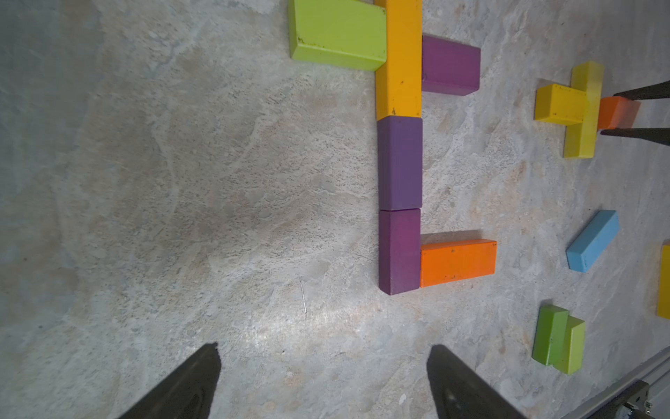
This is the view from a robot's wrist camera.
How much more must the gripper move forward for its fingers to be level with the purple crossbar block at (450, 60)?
Approximately 0.137 meters.
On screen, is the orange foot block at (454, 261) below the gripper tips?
No.
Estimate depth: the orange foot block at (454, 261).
Approximately 0.190 meters.
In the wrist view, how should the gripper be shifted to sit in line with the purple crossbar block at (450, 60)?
0.089 meters right and 0.108 meters up.
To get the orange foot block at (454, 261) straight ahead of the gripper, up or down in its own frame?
Down.
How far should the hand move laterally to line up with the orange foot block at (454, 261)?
0.105 meters right.
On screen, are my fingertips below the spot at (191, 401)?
No.
